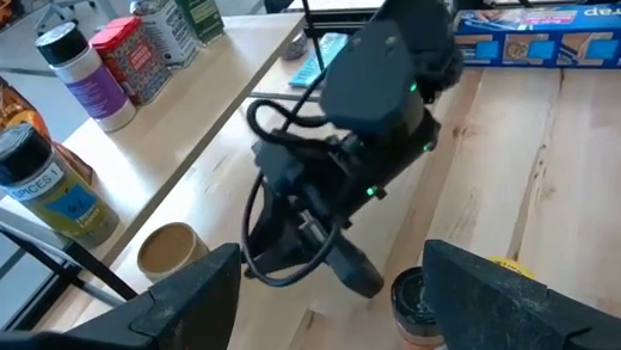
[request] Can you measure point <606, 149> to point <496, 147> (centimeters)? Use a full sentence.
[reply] The distance separating point <606, 149> and point <496, 147> is roughly 10.8 centimeters.
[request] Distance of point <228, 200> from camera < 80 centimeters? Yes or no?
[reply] yes
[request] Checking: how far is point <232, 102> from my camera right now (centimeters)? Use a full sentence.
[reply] The distance between the lens and point <232, 102> is 41.5 centimeters.
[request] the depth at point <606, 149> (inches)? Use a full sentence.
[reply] Relative to the camera, point <606, 149> sits at a depth of 17.3 inches.
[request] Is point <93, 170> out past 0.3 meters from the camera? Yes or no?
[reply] yes
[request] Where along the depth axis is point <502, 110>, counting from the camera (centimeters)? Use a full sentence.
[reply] Relative to the camera, point <502, 110> sits at a depth of 51.8 centimeters.
